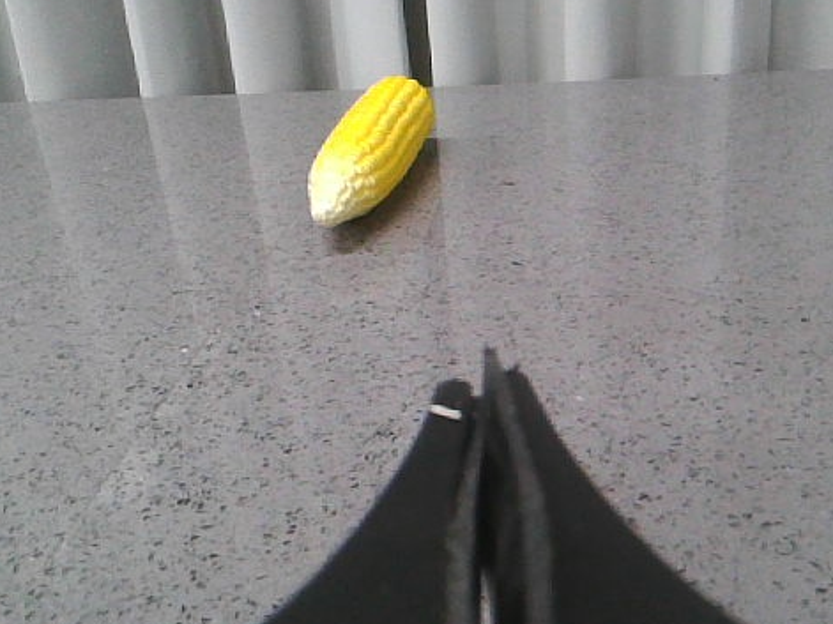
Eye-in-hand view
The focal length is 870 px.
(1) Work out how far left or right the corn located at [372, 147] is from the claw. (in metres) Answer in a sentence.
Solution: With respect to the gripper tips, the lateral displacement of the corn located at [372, 147] is 0.057 m left.
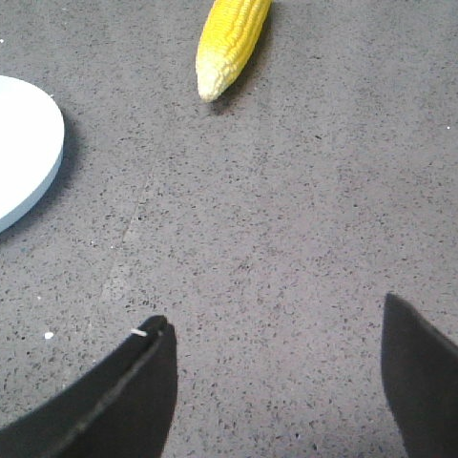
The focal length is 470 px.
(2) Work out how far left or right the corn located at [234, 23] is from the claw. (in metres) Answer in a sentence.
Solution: With respect to the gripper tips, the lateral displacement of the corn located at [234, 23] is 0.038 m left.
